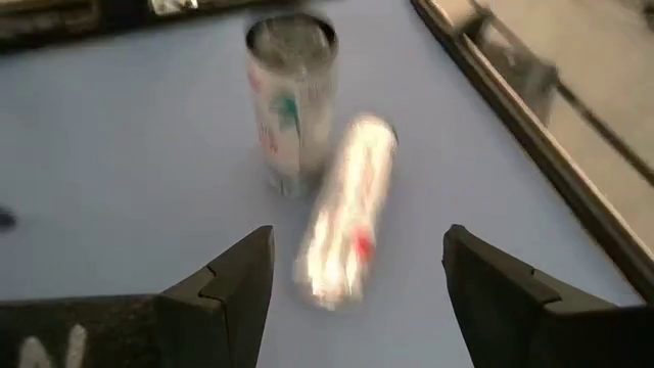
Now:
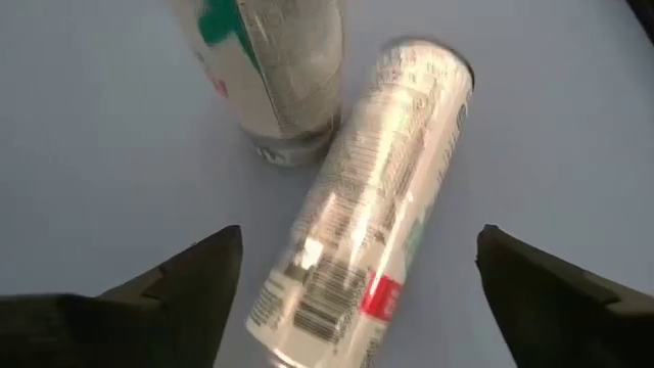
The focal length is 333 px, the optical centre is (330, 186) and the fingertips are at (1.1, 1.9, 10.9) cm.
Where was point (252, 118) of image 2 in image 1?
[286, 165]
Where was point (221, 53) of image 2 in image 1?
[284, 132]
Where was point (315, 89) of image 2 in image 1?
[316, 146]
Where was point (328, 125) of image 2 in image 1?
[318, 168]
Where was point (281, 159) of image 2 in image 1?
[292, 192]
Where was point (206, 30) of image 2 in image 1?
[280, 118]
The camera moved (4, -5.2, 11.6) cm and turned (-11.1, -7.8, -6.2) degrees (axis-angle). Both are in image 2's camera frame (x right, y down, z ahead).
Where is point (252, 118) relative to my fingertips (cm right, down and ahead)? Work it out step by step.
In image 1: (286, 165)
Lens distortion: small
With the camera's turn undone = (286, 165) rotated by (11.1, 7.8, 6.2) degrees = (337, 97)
Disparity in x = 337 - 252 = 85 px
Pixels from centre = 337 - 330 = 7 px
Depth = (focal length × move right - pixels from centre × move ahead) / disparity = (333 × 4 - 7 × 11.6) / 85 = (1332 - 81.2) / 85 = 1250.8 / 85 = 14.7 cm
Right of the camera = (x - centre x) × depth / focal length = (252 - 330) × 14.7 / 333 = -3.4 cm
Down from the camera = (y - centre y) × depth / focal length = (118 - 186) × 14.7 / 333 = -3.0 cm
Offset = (right, down, depth) - fingertips = (-3.4, -3.0, 14.7) - (1.1, 1.9, 10.9) = (-4.5, -4.9, 3.8) cm
Between the fingers? no
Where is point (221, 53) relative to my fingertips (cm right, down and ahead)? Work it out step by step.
In image 1: (284, 132)
Lens distortion: small
With the camera's turn undone = (284, 132) rotated by (11.1, 7.8, 6.2) degrees = (338, 61)
Disparity in x = 338 - 221 = 117 px
Pixels from centre = 338 - 330 = 8 px
Depth = (focal length × move right - pixels from centre × move ahead) / disparity = (333 × 4 - 8 × 11.6) / 117 = (1332 - 92.8) / 117 = 1239.2 / 117 = 10.6 cm
Right of the camera = (x - centre x) × depth / focal length = (221 - 330) × 10.6 / 333 = -3.5 cm
Down from the camera = (y - centre y) × depth / focal length = (53 - 186) × 10.6 / 333 = -4.2 cm
Offset = (right, down, depth) - fingertips = (-3.5, -4.2, 10.6) - (1.1, 1.9, 10.9) = (-4.6, -6.1, -0.3) cm
Between the fingers? no
